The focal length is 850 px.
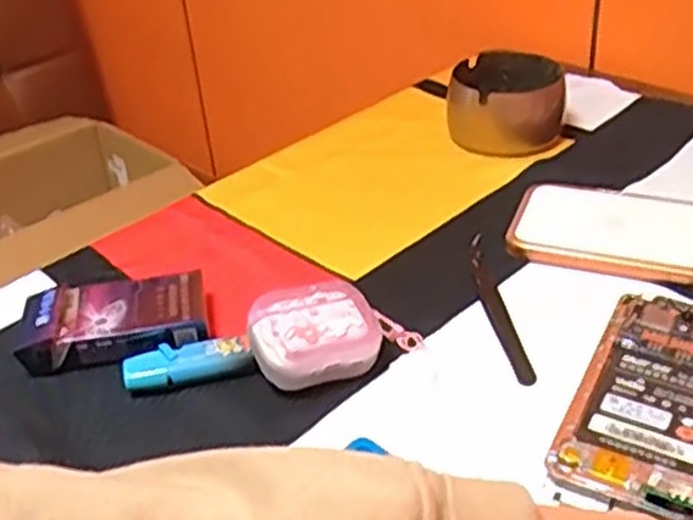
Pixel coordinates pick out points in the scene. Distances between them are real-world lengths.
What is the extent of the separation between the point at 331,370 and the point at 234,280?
0.122 metres

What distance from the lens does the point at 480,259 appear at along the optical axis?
0.514 m

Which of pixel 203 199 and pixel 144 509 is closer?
pixel 144 509

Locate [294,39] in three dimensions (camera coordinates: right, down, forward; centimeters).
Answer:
(-9.5, -40.4, 155.8)

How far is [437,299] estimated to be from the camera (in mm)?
491

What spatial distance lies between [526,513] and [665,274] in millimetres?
273

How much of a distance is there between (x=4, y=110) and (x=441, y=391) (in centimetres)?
108.4

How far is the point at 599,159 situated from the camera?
0.618 metres

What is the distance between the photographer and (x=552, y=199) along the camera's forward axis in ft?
1.810

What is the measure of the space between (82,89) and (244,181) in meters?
0.878

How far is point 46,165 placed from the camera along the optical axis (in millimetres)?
1139

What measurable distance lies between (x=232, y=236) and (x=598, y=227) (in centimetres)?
23.0

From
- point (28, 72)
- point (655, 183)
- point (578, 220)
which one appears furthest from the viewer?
point (28, 72)

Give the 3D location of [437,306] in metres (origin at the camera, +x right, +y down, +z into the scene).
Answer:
(0.052, 0.027, 0.485)

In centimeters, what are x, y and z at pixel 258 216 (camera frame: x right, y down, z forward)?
(-6.2, -3.0, 59.1)

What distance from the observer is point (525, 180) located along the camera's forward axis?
59.7 cm

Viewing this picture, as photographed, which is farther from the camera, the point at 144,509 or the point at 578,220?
the point at 578,220

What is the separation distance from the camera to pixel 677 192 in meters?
0.571

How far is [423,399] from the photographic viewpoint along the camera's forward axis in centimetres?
42.4

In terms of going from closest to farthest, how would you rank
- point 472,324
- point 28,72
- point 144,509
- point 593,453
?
point 144,509
point 593,453
point 472,324
point 28,72

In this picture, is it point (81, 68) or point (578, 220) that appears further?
point (81, 68)

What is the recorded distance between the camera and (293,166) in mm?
645

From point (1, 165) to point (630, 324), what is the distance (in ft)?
3.019
